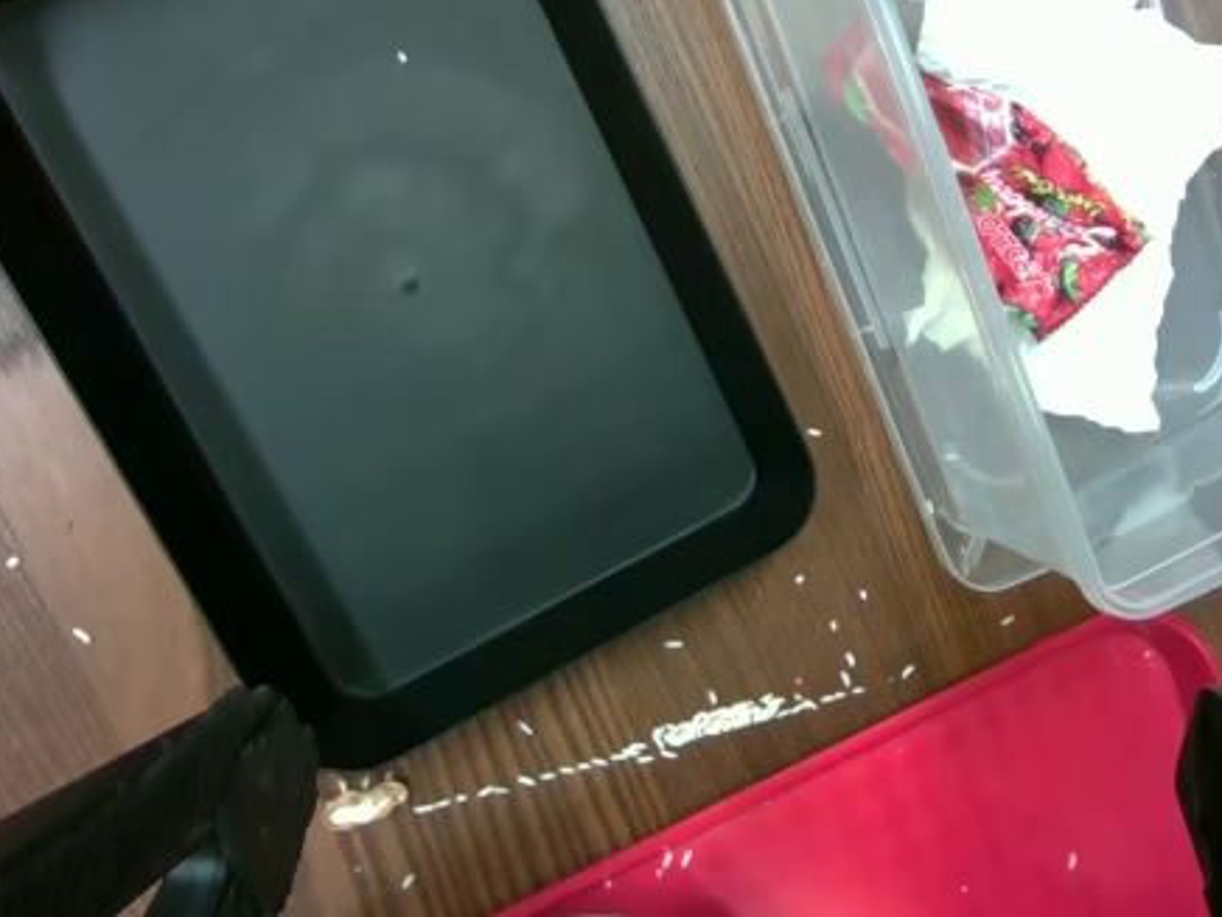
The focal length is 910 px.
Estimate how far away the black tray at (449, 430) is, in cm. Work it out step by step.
True size ~ 20.4 cm
Edge pixels: (69, 376), (627, 70)
Size in the image = sqrt((627 - 69)**2 + (376 - 70)**2) = 636 px
Depth = focal length * true size / size in the image = 910 * 20.4 / 636 = 29.2 cm
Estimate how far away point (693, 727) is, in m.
0.343
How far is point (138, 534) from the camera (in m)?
0.293
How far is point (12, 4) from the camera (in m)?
0.276
